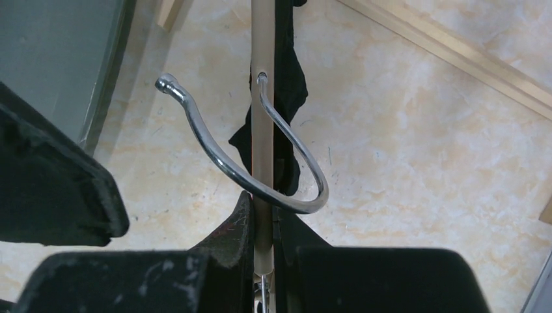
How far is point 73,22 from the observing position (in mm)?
332

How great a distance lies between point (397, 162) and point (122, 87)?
0.373 m

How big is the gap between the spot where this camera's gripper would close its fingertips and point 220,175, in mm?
235

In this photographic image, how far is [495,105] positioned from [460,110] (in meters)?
0.051

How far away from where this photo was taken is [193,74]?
0.353m

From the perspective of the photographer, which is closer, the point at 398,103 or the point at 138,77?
the point at 138,77

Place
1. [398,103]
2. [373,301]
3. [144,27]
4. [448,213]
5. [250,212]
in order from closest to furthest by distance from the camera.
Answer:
[373,301] < [250,212] < [144,27] < [398,103] < [448,213]

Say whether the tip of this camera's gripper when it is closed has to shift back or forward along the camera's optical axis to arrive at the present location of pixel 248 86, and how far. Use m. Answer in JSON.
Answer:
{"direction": "forward", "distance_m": 0.210}

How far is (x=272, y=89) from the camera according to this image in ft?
0.404

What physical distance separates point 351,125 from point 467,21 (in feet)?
0.675

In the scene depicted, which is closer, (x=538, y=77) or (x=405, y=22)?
(x=405, y=22)

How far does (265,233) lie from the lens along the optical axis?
125mm

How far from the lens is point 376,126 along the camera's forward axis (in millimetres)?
378

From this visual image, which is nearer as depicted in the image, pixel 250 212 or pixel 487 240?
pixel 250 212

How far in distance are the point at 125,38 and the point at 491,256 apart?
0.589 m

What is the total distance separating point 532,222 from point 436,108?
9.16 inches

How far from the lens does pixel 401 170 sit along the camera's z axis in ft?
1.276

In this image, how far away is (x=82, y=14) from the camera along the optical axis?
0.331m

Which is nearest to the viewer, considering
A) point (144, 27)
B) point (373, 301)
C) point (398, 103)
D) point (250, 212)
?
point (373, 301)

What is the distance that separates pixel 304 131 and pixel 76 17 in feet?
1.011

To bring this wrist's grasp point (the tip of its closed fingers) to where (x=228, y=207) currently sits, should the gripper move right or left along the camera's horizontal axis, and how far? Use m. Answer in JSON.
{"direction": "left", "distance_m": 0.061}

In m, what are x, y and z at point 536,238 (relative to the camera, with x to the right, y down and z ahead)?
(0.391, 0.121, 0.418)

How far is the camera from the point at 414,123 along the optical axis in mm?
381

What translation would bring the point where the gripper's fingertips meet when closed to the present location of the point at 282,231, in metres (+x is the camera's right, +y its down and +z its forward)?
(0.006, 0.003, -0.057)

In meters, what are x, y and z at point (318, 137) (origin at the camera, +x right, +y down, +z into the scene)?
(0.056, -0.028, 0.375)

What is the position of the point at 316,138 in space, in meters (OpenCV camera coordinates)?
(0.054, -0.026, 0.375)

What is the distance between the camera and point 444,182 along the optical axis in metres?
0.396
